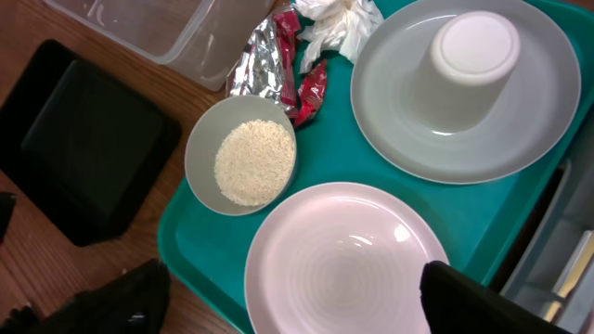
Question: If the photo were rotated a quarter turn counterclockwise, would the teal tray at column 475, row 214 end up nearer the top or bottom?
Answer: Top

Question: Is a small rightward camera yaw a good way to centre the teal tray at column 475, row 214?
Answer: Yes

